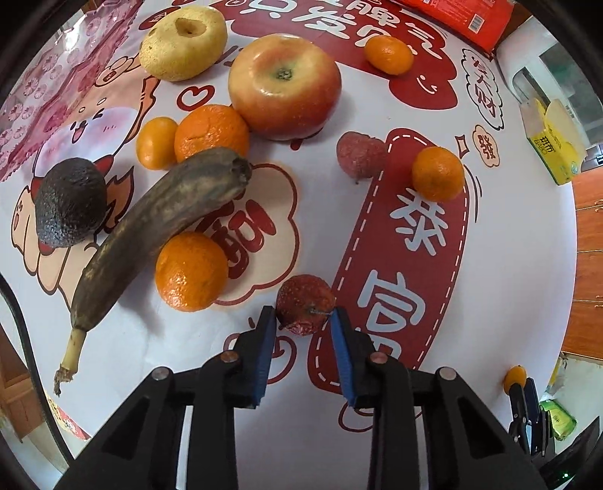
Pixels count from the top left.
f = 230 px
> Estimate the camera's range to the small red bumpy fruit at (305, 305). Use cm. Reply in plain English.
Roughly 11.4 centimetres.
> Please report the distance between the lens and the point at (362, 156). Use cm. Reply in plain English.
12.3 centimetres, roughly.
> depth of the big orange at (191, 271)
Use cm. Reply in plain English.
About 9.8 centimetres from the camera.
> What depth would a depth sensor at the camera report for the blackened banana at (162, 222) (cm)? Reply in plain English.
About 9.5 centimetres from the camera.
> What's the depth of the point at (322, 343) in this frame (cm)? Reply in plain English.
Maybe 13.8 centimetres.
